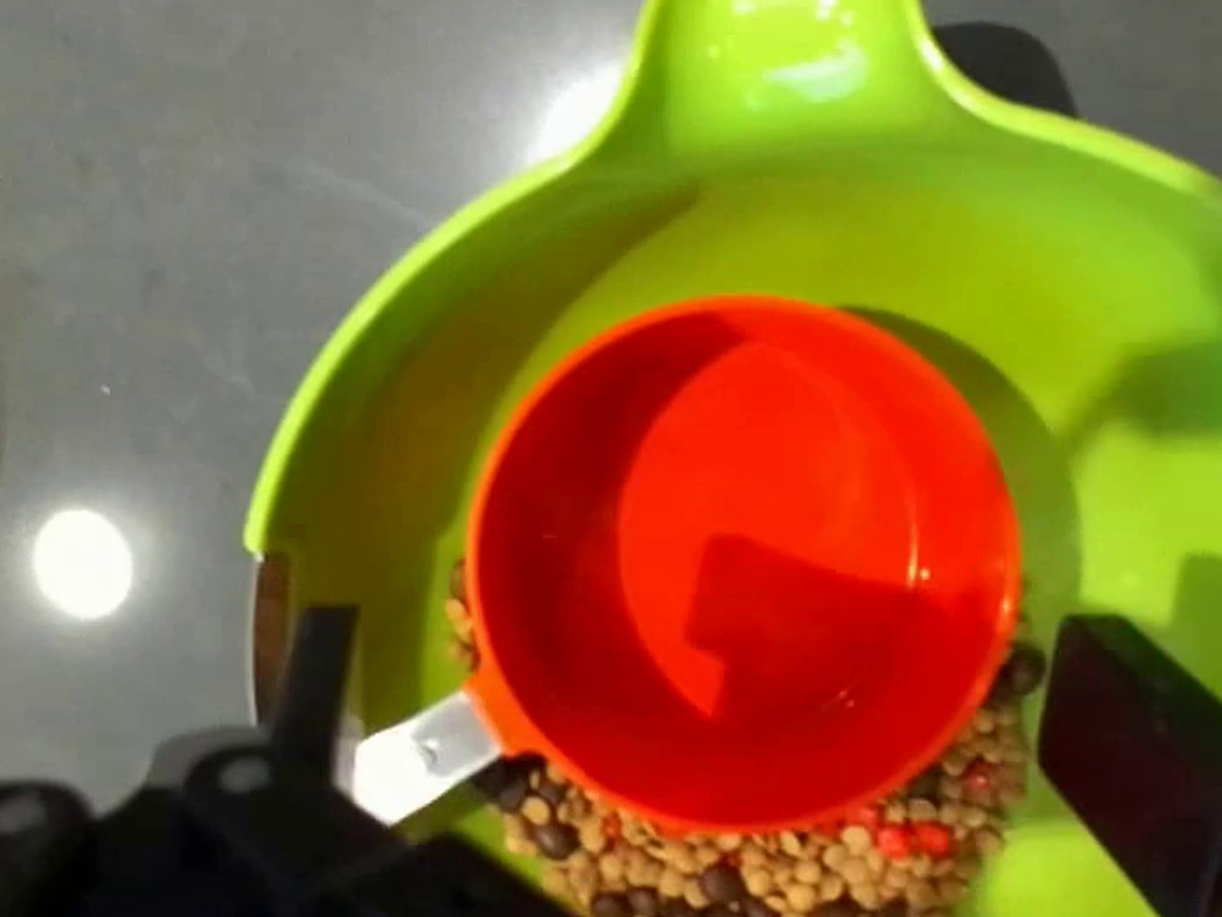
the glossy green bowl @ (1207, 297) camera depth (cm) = 19.2
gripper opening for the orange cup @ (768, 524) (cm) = 9.3
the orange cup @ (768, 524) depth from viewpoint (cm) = 25.8
